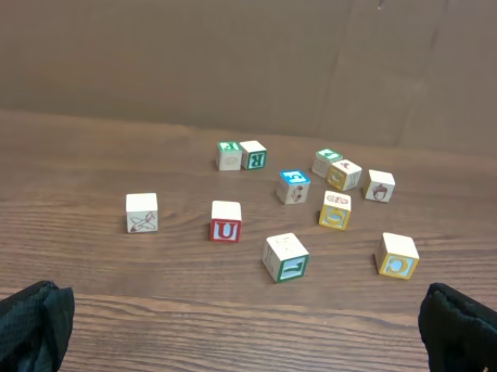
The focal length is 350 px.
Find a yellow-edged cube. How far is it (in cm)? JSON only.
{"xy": [396, 256], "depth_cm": 32.9}
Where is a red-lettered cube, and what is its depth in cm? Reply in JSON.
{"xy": [225, 220], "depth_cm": 34.7}
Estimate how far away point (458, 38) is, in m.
0.542
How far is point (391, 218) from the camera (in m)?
0.429
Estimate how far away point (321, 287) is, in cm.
32.1
